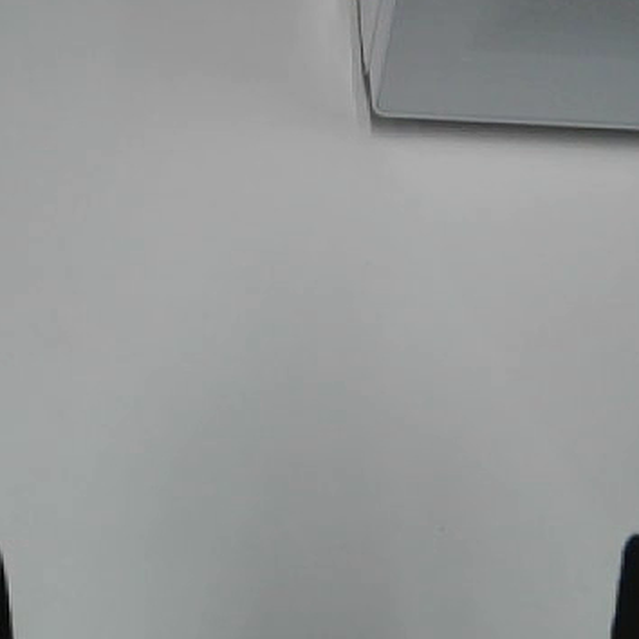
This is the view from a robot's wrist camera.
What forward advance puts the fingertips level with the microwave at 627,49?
Approximately 34 centimeters
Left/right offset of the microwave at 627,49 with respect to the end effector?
15 centimeters to the right
